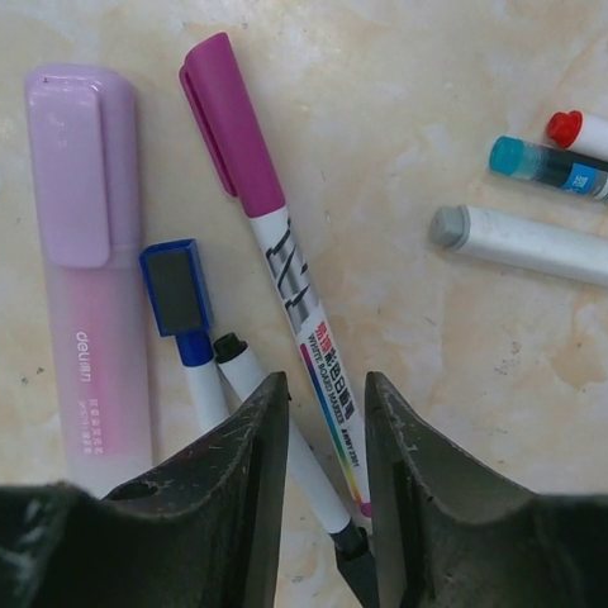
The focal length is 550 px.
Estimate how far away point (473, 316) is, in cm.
16.3
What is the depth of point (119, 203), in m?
0.130
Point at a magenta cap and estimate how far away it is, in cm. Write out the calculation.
Position in the image: (212, 81)
Edge pixels: (199, 44), (259, 216)
Size in pixels = √((259 − 199)² + (216 − 44)²) = 182 px
Real size ≈ 4.1 cm
Distance = focal length × real size ÷ size in pixels = 550 × 4.1 ÷ 182 = 12.4 cm
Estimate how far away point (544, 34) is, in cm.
13.9
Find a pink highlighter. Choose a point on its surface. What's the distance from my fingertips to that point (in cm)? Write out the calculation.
Where the fingertips would meet: pixel (326, 383), depth ≈ 14.9 cm
Pink highlighter: pixel (77, 95), depth ≈ 11.9 cm
Ahead = object depth − fingertip depth = 11.9 − 14.9 = -3.0 cm
Right of the fingertips ≈ -5.4 cm
Down from the fingertips ≈ -6.7 cm
Distance = √(ahead² + right² + down²) = √((-3.0)² + (-5.4)² + (-6.7)²) = 9.1 cm
